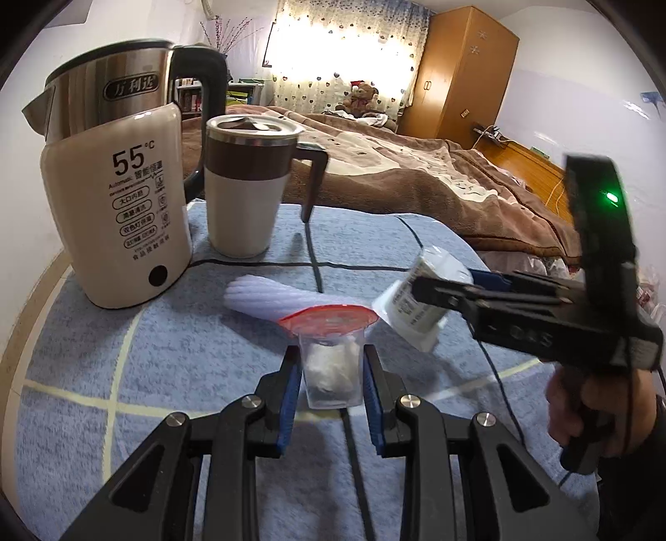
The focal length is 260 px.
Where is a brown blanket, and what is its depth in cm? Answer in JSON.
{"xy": [373, 175], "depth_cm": 60.1}
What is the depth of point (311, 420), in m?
0.154
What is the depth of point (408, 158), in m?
1.119
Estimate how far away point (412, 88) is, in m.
1.897
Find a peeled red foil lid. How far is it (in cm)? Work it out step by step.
Location: (329, 320)
Edges: (326, 305), (329, 335)
Apparent size = √((329 - 326)² + (335 - 305)²) = 30 px
True size ≈ 1.3 cm
Depth = focal length × true size / apparent size = 260 × 1.3 / 30 = 11.3 cm
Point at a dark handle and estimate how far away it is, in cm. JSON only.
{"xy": [306, 151], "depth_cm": 22.1}
